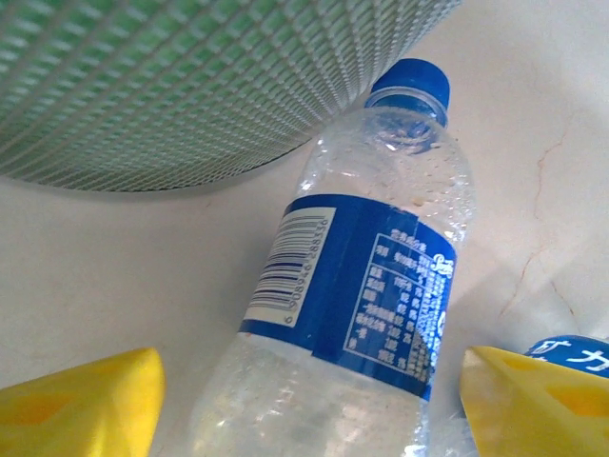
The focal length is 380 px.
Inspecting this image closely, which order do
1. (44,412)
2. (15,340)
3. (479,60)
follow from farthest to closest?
(479,60) > (15,340) > (44,412)

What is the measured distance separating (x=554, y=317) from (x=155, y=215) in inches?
7.28

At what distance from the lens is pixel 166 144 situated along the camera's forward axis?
0.08m

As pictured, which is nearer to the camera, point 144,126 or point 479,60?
point 144,126

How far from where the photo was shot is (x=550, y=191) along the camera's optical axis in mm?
190

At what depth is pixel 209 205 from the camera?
13.8cm

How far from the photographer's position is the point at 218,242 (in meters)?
0.14

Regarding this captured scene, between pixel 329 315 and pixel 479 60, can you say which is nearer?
pixel 329 315

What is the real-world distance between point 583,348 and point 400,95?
0.369 feet

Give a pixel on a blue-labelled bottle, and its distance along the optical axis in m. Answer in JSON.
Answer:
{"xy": [371, 286], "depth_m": 0.088}

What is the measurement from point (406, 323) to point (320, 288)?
0.02 metres

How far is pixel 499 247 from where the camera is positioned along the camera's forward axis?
0.573ft

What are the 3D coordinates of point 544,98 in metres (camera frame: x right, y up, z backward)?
(0.129, 0.070, -0.200)

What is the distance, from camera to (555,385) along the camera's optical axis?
0.229 ft

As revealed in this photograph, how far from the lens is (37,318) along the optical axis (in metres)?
0.12

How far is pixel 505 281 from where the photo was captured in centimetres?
17.3

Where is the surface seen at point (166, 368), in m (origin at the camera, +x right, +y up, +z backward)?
(-0.046, -0.047, -0.125)

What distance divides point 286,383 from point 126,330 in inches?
2.69
